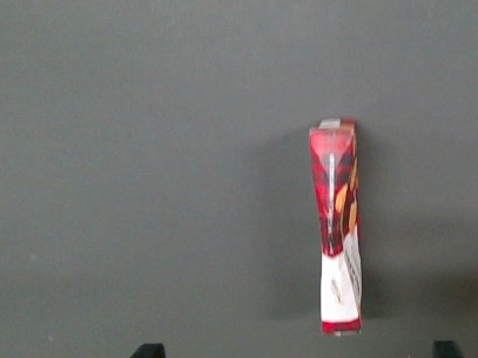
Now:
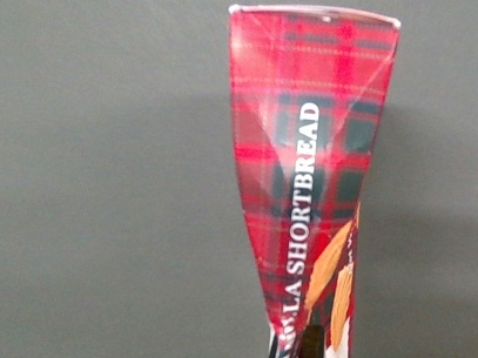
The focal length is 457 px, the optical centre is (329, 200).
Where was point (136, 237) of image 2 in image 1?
[244, 203]
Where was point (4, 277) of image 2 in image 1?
[170, 231]
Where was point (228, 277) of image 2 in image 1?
[297, 223]
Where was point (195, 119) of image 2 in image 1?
[275, 133]
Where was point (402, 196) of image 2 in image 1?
[394, 169]
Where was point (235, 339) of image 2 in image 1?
[302, 260]
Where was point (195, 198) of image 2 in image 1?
[276, 178]
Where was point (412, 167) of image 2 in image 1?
[399, 152]
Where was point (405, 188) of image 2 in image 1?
[396, 164]
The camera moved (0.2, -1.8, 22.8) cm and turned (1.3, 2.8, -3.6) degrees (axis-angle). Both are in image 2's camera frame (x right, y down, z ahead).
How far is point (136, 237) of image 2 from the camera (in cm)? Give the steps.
In image 1: (244, 203)
Lens distortion: small
Corrected for the turn = (244, 203) rotated by (-1.3, -2.8, 3.6) degrees = (220, 207)
Parallax in x = 220 − 136 = 84 px
Pixels from centre = 220 − 329 = -109 px
Depth = (focal length × move right − pixels from centre × move ahead) / parallax = (457 × 0.2 − (-109) × 22.8) / 84 = (91.4 − (-2485.2)) / 84 = 2576.6 / 84 = 30.7 cm
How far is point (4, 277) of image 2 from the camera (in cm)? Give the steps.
In image 1: (170, 231)
Lens distortion: small
Corrected for the turn = (170, 231) rotated by (-1.3, -2.8, 3.6) degrees = (142, 231)
Parallax in x = 142 − 4 = 138 px
Pixels from centre = 142 − 329 = -187 px
Depth = (focal length × move right − pixels from centre × move ahead) / parallax = (457 × 0.2 − (-187) × 22.8) / 138 = (91.4 − (-4263.6)) / 138 = 4355 / 138 = 31.6 cm
